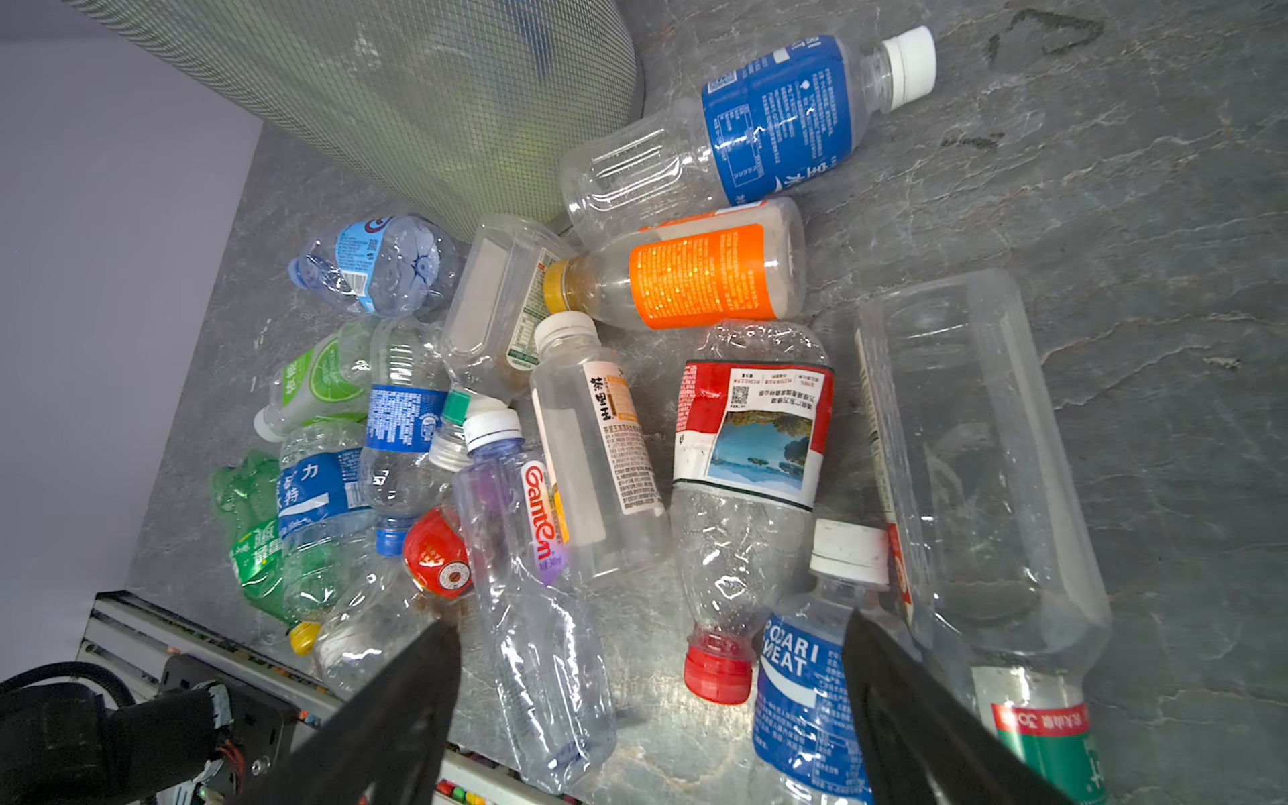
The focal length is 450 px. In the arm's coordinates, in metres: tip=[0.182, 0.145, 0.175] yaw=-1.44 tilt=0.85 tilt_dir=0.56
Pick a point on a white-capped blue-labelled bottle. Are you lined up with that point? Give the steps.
White-capped blue-labelled bottle: pixel (775, 121)
Going straight down, the gripper lands at: (764, 582)
Gap right in the image ≈ 0.026 m
Gap up in the image ≈ 0.211 m
Image right, in the arm's axes = (cos(yaw), sin(yaw)) = (cos(-1.44), sin(-1.44)) = (0.130, -0.991)
Image up, in the arm's axes = (-sin(yaw), cos(yaw)) = (0.991, 0.130)
Move = gap right * image right + gap up * image up = 0.026 * (0.130, -0.991) + 0.211 * (0.991, 0.130) = (0.212, 0.002) m
Goal = tip + move = (0.182, 0.145) + (0.212, 0.002) = (0.394, 0.147) m
Distance to move = sqrt(0.212^2 + 0.002^2) = 0.212 m
Lined up (within 0.02 m)? 0.212 >= 0.02, so no
